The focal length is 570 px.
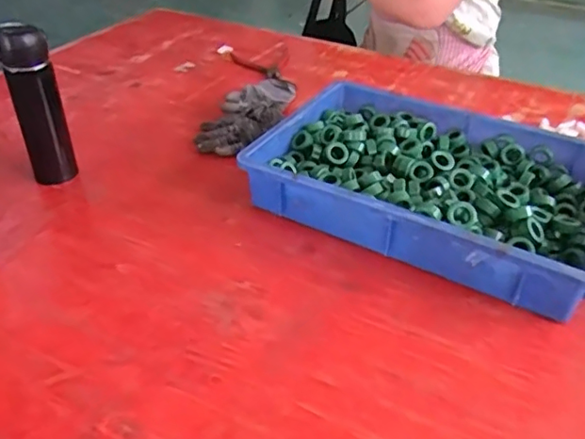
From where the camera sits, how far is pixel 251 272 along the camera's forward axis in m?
0.657

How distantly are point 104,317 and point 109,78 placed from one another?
615mm

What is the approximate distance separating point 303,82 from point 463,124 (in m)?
0.383

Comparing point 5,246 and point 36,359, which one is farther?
point 5,246

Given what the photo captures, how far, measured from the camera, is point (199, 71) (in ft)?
3.679

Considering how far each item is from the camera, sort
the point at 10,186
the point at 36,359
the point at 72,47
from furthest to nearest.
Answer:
the point at 72,47 > the point at 10,186 > the point at 36,359

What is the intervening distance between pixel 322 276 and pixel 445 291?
138mm

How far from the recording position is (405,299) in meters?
0.632

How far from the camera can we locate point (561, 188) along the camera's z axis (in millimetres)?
734

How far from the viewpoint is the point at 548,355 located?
573 mm

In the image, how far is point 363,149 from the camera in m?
0.776

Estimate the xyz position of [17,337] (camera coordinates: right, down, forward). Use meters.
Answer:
(-0.283, 0.121, 0.576)

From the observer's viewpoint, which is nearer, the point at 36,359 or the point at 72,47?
the point at 36,359

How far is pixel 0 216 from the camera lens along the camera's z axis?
0.725 m

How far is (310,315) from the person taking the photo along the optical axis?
60.3 cm

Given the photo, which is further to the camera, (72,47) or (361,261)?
(72,47)

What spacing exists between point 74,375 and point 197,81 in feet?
2.252

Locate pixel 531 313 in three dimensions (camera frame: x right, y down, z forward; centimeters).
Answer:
(25.3, 9.9, 61.0)

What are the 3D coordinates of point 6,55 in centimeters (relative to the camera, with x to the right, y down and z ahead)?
(-34.4, -19.7, 67.3)

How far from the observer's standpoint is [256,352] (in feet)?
1.851

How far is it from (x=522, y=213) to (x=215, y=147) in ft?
1.459

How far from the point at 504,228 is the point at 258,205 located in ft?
0.986

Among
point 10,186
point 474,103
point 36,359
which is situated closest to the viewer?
point 36,359
